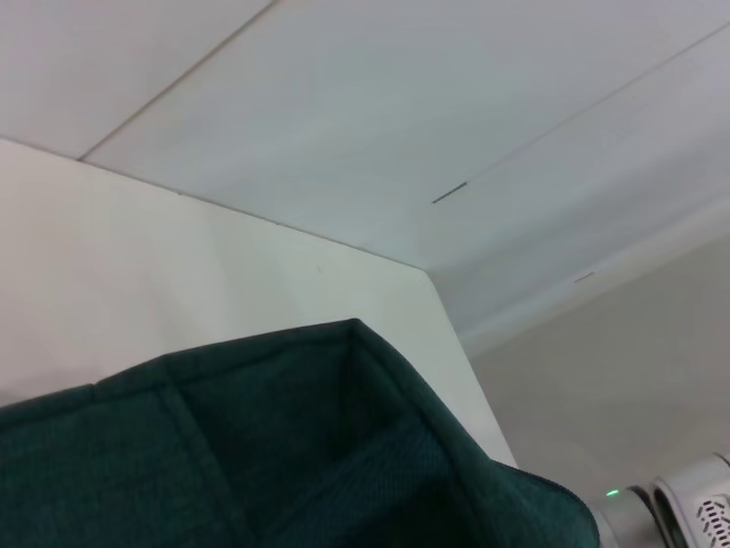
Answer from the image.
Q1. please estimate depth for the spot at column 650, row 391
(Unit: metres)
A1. 1.4 meters

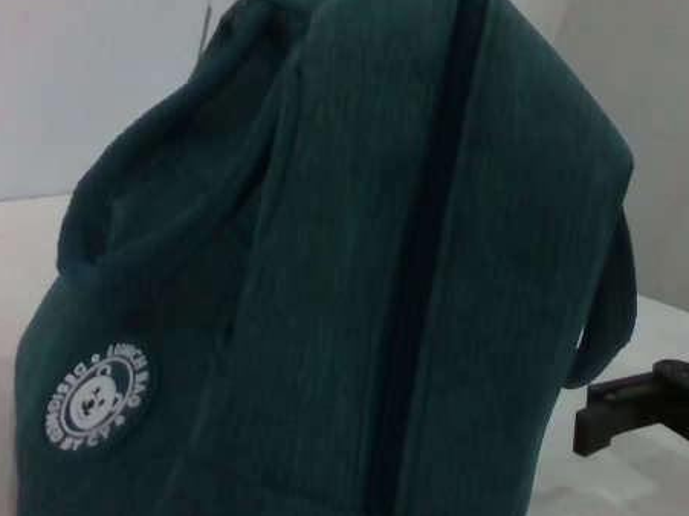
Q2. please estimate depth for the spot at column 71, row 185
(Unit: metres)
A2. 0.7 meters

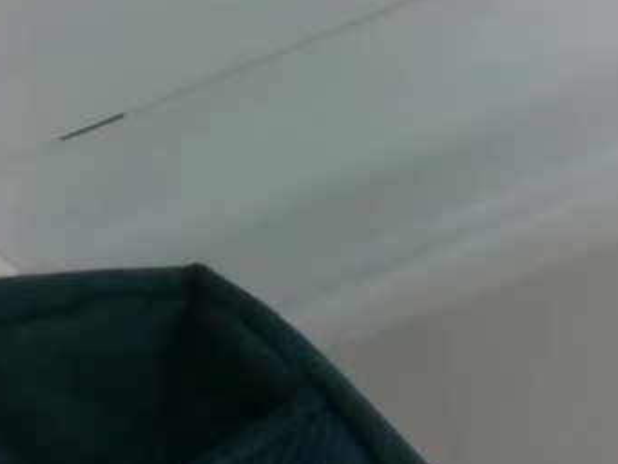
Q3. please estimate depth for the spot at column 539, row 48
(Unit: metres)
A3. 0.8 meters

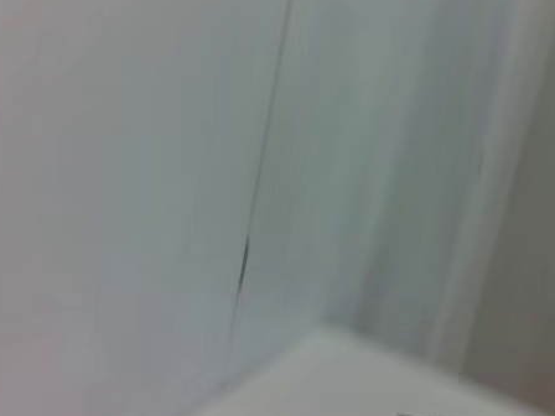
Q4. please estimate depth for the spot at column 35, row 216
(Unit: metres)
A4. 0.4 meters

